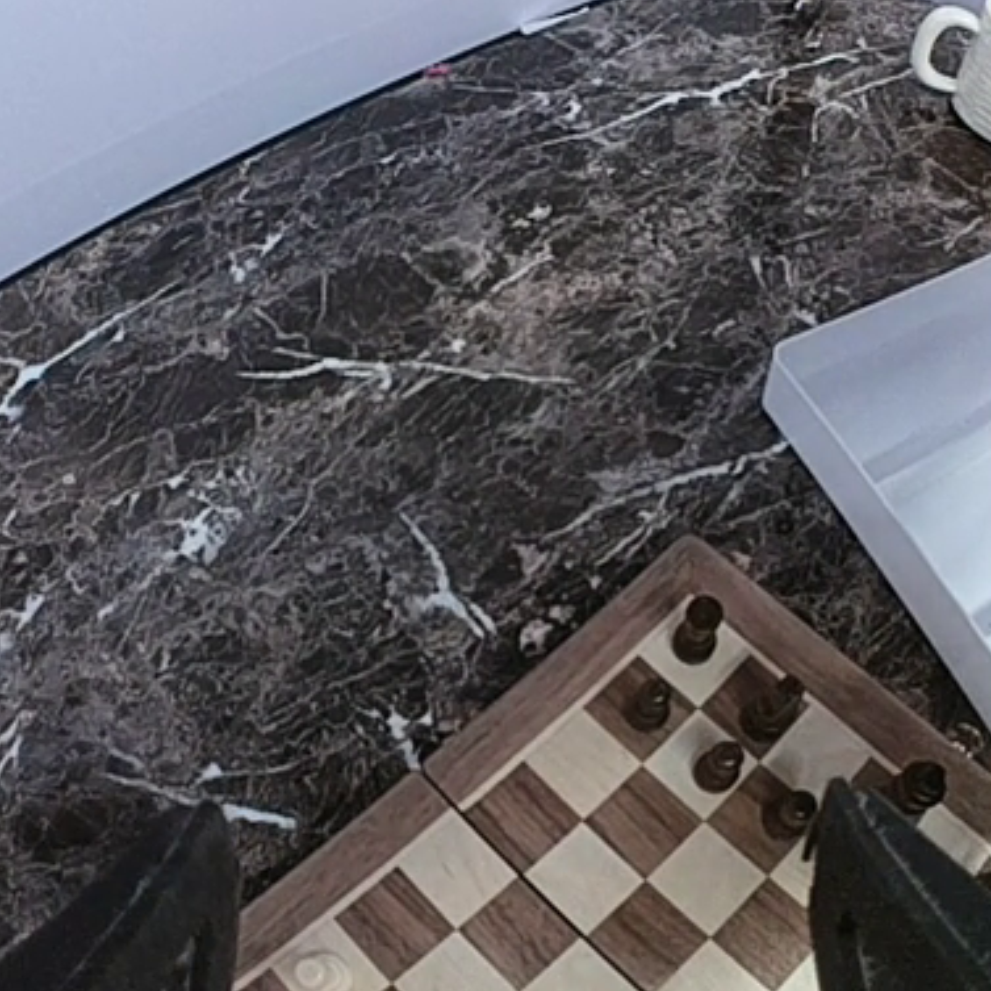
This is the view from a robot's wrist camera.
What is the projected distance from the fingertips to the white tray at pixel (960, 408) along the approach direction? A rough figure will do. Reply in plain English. Approximately 303mm.
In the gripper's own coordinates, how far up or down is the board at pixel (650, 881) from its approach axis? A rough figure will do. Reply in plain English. Just 181mm down.
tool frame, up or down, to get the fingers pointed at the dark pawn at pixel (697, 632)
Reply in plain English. In the tool frame, pointing straight at the dark pawn at pixel (697, 632) requires the gripper to move down.
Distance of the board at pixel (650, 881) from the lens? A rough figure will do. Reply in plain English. About 270mm.
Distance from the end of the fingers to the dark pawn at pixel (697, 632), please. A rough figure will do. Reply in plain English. My estimate: 238mm.
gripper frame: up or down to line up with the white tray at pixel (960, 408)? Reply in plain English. To aim directly at the white tray at pixel (960, 408), the end effector must shift, in its own frame, down.
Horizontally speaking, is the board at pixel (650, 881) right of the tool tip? Yes.
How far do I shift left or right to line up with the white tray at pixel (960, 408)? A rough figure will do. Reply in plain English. 222mm to the right to line up with the white tray at pixel (960, 408).
